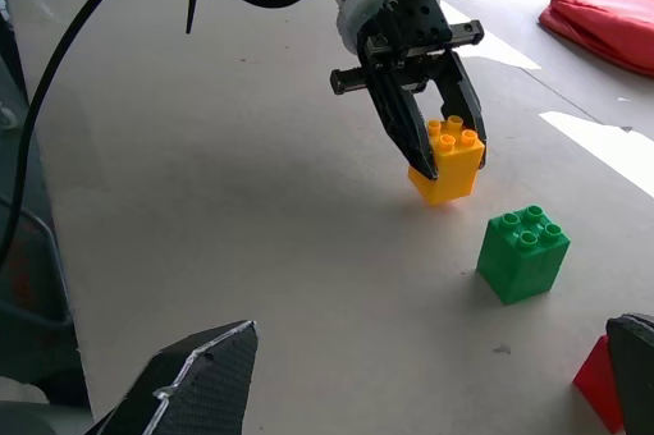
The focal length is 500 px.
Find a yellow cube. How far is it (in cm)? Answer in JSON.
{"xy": [458, 147], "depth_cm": 29.4}
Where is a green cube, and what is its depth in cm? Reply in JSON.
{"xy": [524, 247], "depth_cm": 24.7}
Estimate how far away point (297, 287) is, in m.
0.27
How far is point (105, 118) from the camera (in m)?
0.37
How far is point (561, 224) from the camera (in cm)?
31.8
